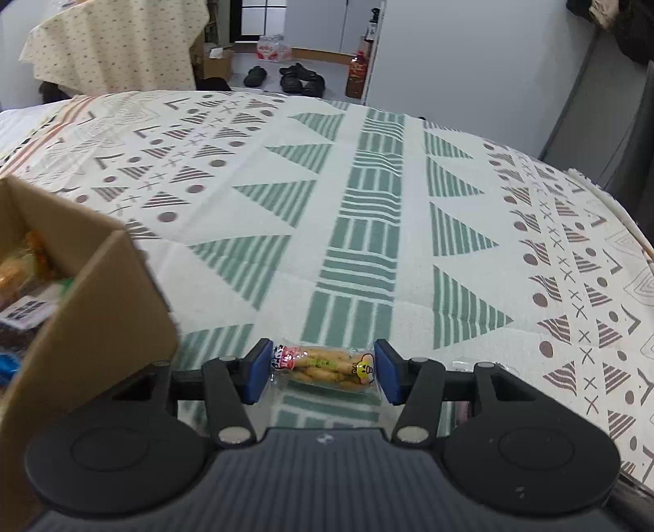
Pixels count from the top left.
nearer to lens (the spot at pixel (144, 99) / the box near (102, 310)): box near (102, 310)
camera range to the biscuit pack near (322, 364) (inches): 5.2
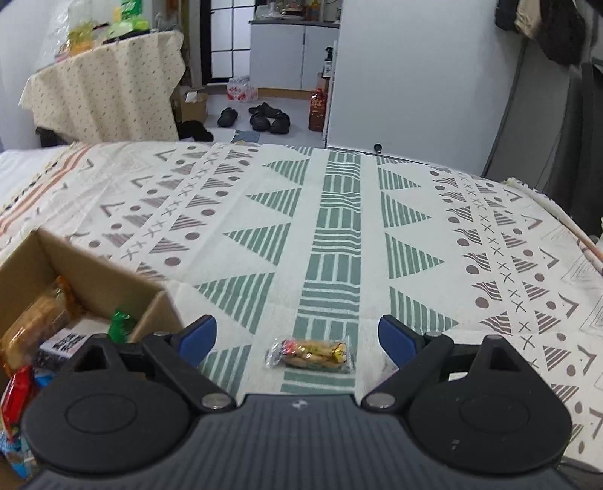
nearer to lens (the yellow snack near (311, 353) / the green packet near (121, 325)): green packet
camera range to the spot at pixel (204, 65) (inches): 100.3
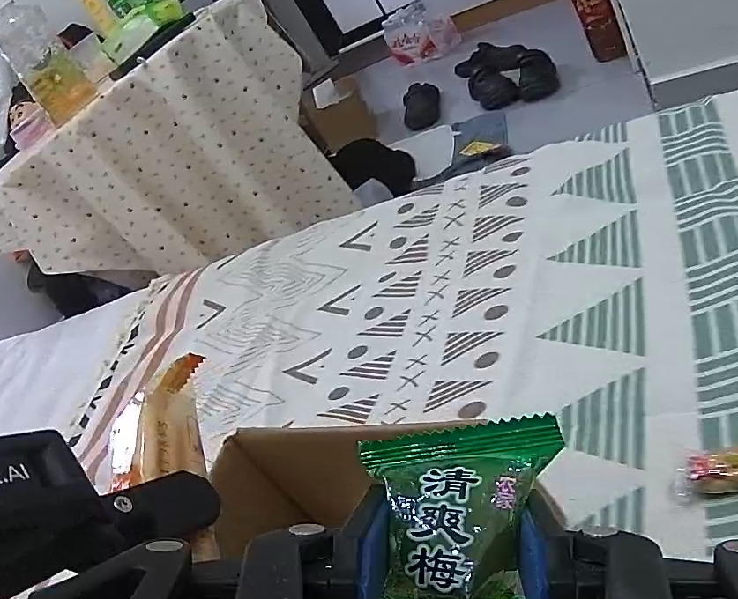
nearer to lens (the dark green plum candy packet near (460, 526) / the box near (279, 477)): dark green plum candy packet
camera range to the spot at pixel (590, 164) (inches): 20.7
